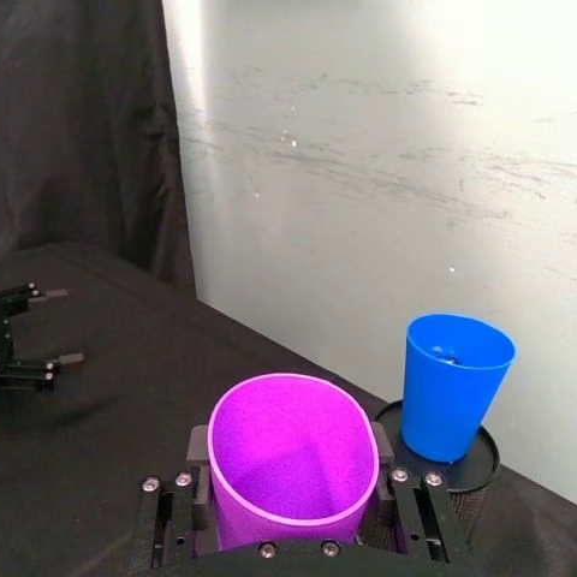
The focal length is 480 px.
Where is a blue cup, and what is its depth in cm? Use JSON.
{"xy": [459, 399], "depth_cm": 27.6}
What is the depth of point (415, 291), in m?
0.777
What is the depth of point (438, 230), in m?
0.717
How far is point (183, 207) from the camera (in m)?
1.008
